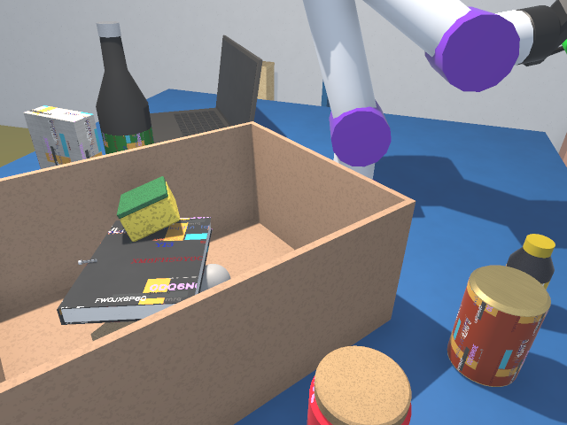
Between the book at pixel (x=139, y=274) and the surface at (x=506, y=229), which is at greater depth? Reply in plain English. In terms of distance to the camera, between the book at pixel (x=139, y=274) and the surface at (x=506, y=229) the larger belongs to the surface at (x=506, y=229).
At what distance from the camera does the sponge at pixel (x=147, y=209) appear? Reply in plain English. The range from the camera to the sponge at pixel (x=147, y=209) is 458 millimetres.
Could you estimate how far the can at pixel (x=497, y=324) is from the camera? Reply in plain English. Seen from the camera, the can at pixel (x=497, y=324) lies at a depth of 400 millimetres.
